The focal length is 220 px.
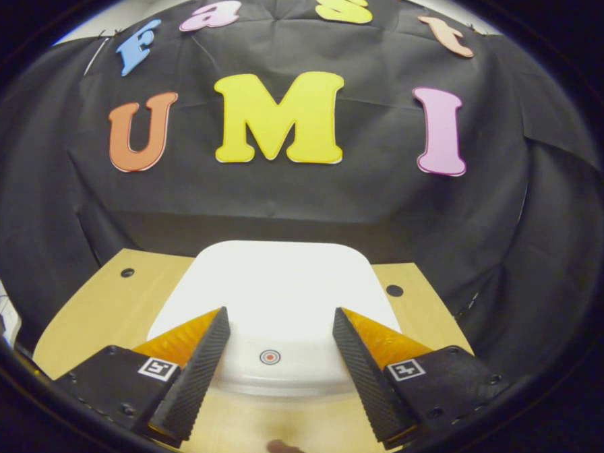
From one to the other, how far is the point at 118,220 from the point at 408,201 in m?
1.03

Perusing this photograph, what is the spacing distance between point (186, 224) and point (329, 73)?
0.67 metres

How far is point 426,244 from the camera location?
63.9 cm

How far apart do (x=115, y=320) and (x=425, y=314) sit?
0.84 m

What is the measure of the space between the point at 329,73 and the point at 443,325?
0.81 metres

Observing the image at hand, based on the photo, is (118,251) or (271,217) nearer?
(271,217)

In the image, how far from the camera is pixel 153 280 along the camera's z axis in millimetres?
533

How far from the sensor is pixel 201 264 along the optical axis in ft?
0.72

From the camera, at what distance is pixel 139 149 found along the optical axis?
507mm

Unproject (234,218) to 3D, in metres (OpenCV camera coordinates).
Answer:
(-0.202, -0.027, 0.621)

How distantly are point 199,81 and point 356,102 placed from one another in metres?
0.45

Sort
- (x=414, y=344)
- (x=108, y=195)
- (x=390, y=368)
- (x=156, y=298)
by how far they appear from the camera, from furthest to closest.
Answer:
(x=108, y=195), (x=156, y=298), (x=414, y=344), (x=390, y=368)

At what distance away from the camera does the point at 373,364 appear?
7.9cm

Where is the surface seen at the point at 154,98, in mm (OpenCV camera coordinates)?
(-460, -473, 441)

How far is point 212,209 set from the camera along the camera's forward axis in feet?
1.99

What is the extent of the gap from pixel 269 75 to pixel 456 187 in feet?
2.14

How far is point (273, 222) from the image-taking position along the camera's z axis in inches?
24.62

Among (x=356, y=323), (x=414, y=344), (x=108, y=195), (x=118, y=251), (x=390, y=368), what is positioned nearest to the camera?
(x=390, y=368)

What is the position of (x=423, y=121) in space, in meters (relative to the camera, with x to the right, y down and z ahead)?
(0.343, -0.325, 0.456)

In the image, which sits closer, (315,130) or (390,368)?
(390,368)

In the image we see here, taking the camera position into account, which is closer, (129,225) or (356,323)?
(356,323)

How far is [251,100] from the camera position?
0.47 meters

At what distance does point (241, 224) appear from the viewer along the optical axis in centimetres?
63.1
